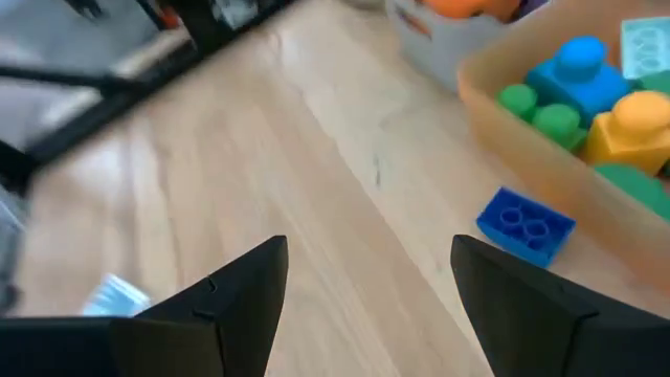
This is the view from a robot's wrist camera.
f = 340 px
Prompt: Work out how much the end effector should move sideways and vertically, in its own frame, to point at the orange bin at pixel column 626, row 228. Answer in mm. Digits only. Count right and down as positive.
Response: (138, 23)

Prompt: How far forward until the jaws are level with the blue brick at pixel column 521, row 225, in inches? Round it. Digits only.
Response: 4

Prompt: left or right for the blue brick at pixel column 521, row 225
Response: right

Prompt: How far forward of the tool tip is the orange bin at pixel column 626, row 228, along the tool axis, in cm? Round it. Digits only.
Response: 6

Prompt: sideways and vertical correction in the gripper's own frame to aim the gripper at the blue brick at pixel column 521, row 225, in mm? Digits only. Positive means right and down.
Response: (106, 39)

